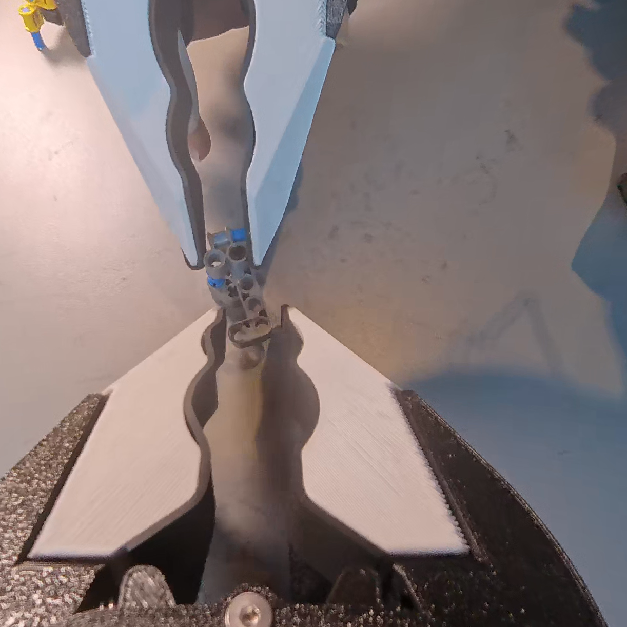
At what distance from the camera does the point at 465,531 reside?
2.64 inches

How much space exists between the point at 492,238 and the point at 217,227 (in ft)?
0.381

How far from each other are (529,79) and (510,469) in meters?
0.185

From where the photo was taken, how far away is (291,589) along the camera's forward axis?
0.127 meters

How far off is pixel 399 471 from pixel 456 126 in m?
0.183

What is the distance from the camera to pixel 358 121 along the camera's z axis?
20.8 centimetres

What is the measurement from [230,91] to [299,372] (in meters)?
0.166

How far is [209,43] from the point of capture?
8.68 inches

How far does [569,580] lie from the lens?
62mm

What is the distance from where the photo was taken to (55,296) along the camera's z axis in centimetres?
15.9

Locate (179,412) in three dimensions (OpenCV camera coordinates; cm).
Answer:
(-2.9, 2.2, 8.5)

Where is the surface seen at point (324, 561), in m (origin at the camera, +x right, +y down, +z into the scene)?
(0.002, 0.044, 0.070)

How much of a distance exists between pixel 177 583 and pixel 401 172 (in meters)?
0.187

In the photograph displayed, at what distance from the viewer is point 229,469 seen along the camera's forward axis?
0.140 metres

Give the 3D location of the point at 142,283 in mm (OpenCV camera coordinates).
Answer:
(-72, -12, 166)

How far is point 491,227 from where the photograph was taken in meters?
0.192

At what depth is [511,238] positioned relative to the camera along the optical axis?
0.190 meters
